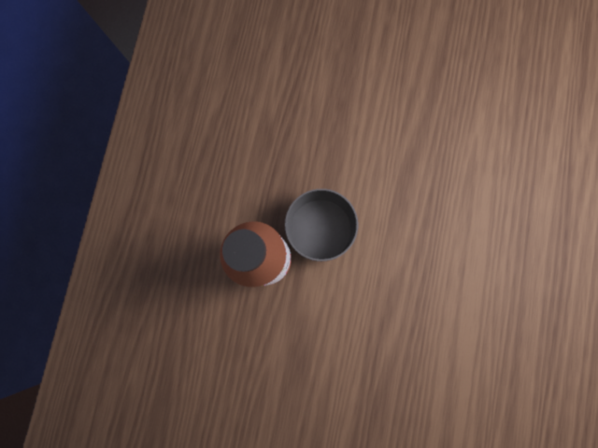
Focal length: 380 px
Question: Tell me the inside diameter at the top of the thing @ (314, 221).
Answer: roughly 6.8 cm

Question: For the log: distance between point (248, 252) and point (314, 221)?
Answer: roughly 14.8 cm

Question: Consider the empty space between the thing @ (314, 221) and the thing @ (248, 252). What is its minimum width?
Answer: roughly 0.4 cm

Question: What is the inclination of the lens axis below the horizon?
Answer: roughly 82°

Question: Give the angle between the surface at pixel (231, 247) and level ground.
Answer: roughly 0°

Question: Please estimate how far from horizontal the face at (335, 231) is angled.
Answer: roughly 0°

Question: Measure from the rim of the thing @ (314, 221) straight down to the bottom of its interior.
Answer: roughly 3.9 cm

